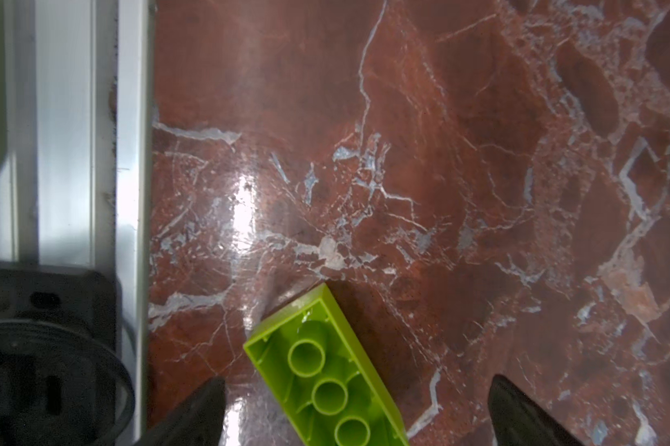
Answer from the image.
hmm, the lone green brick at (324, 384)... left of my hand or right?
Left.

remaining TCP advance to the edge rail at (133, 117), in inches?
2.1 inches.

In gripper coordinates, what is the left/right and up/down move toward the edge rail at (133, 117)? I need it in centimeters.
8.4 centimeters to the left and 7.8 centimeters up.

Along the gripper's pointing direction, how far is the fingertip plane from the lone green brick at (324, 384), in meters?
0.006 meters.

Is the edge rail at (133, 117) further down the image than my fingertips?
No.

